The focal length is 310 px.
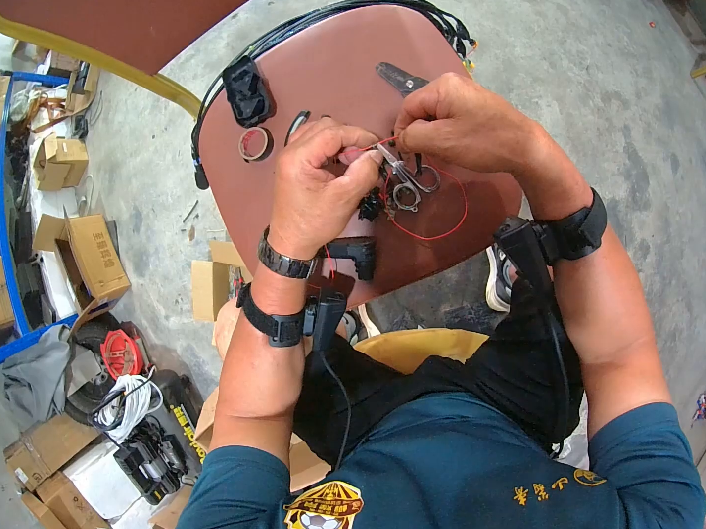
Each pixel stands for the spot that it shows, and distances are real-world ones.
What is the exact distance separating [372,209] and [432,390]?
0.914 ft

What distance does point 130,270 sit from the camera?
1086mm

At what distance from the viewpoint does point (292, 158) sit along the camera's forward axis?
8.79 inches

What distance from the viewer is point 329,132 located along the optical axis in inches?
8.96

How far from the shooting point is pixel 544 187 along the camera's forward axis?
190 millimetres

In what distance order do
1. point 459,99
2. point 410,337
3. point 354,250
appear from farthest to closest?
point 410,337
point 354,250
point 459,99

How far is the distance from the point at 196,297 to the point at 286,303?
0.710m

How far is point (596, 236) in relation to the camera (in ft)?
0.576

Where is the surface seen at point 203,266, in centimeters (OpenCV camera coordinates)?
(-44.5, 0.5, 82.8)

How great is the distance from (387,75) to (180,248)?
95.5 cm

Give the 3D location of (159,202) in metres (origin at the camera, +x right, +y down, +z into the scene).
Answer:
(-0.734, -0.240, 0.968)

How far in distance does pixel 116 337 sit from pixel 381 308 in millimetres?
1224

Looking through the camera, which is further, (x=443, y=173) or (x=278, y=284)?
(x=443, y=173)

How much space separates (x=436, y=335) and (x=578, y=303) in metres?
0.376

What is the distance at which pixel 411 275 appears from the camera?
0.364m

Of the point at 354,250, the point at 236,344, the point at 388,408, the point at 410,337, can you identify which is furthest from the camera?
the point at 410,337

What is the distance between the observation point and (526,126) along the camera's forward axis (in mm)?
178

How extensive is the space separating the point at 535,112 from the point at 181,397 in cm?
152.2

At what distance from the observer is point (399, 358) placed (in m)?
0.571

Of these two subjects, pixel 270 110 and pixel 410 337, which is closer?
pixel 270 110

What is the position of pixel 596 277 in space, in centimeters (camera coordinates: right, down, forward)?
(20.1, 1.0, 19.2)

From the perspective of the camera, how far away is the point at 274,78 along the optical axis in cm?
35.6

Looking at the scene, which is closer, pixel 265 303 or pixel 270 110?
pixel 265 303
